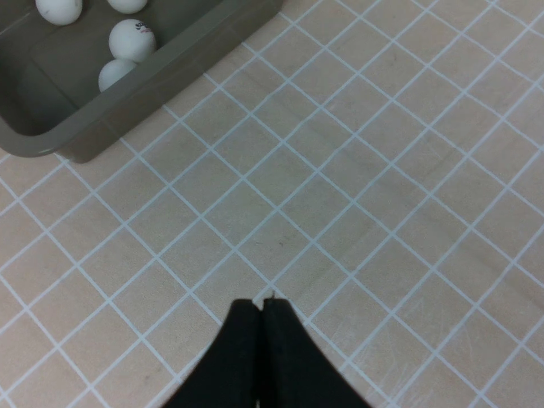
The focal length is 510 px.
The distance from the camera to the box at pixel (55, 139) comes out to 33.4 cm.
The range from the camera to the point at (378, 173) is 42.7 cm.
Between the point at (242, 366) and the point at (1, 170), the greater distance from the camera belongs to the point at (1, 170).
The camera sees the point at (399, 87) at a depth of 45.9 cm.
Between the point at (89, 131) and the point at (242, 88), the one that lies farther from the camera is the point at (242, 88).
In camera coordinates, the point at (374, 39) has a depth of 47.9 cm.
